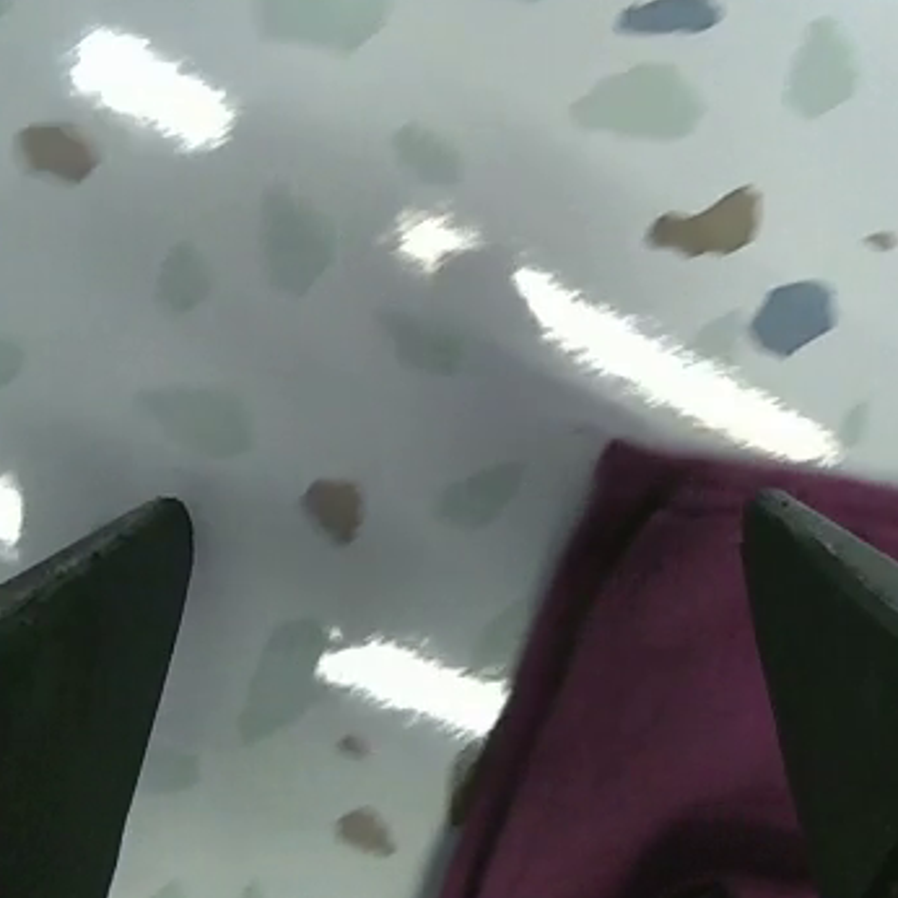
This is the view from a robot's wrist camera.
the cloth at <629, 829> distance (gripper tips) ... 7.3 cm
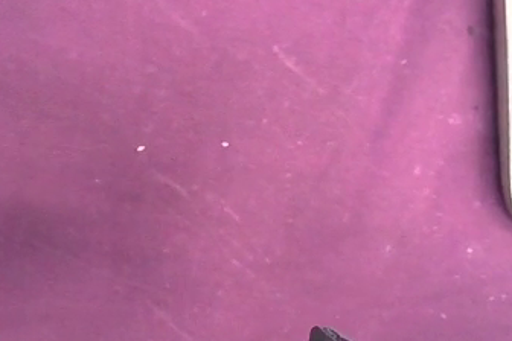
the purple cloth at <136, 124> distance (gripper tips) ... 7.2 cm
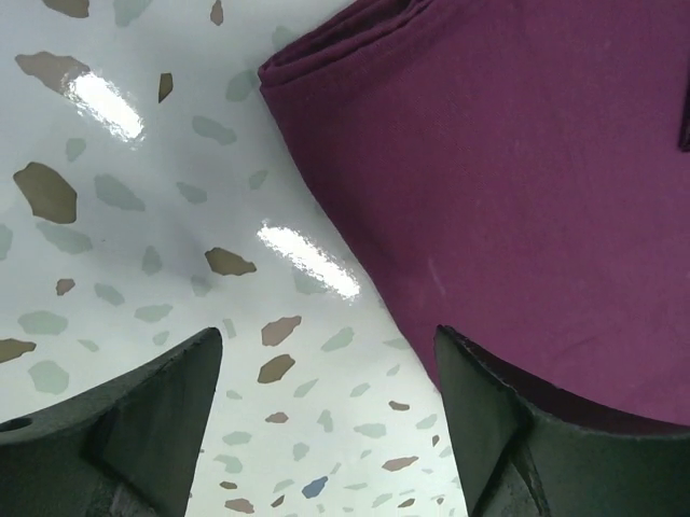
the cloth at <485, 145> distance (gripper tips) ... 9.0 cm
